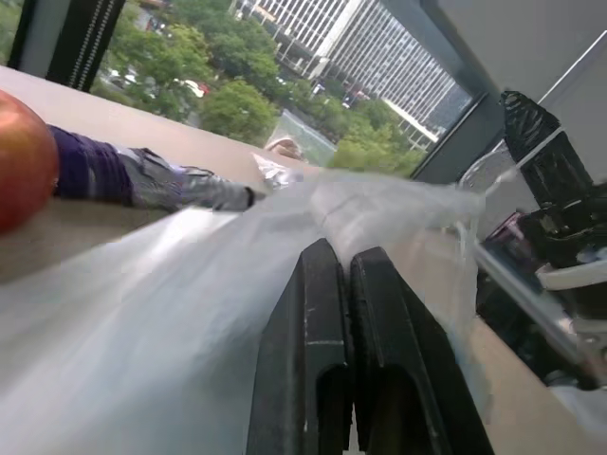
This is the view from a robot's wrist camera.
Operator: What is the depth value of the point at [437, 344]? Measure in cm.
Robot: 6.5 centimeters
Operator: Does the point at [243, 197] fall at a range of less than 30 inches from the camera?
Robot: yep
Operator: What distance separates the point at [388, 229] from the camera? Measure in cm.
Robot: 9.7 centimeters
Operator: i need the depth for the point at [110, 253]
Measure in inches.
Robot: 8.1 inches
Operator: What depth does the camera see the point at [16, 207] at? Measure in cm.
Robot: 18.7 centimeters
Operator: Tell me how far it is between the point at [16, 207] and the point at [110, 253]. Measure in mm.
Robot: 50 millimeters
